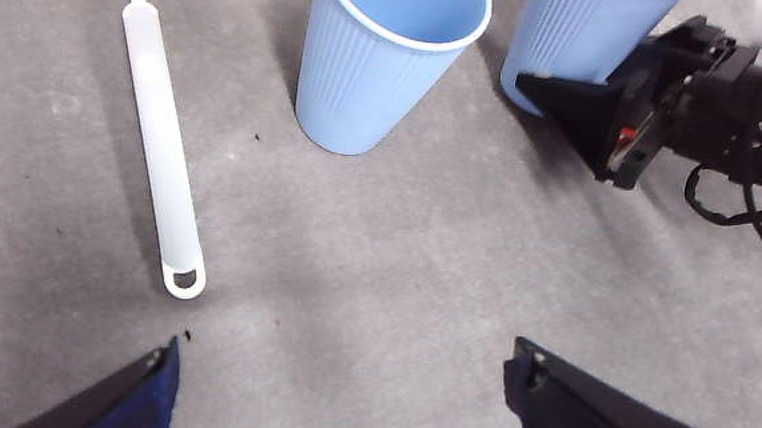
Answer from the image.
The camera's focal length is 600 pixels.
- How far left or right of the fingertips is the handle at x=150, y=70?
- 10.3 centimetres to the left
- How far left or right of the fingertips is the cup at x=402, y=0?
- 2.9 centimetres to the right
- Quick check: fingertips to the cup at x=402, y=0, along the approach axis, how far?
- 23.9 centimetres
- Compute the up-down displacement of the cup at x=402, y=0 from the gripper's pointing axis in the gripper's own frame.
- 7.6 centimetres up
- The handle at x=150, y=70: how far in front of the fingers, along the direction the hand points?
- 22.4 centimetres
- Looking through the gripper camera, what's the vertical distance between the gripper's aim line and the handle at x=150, y=70?
- 4.2 centimetres up
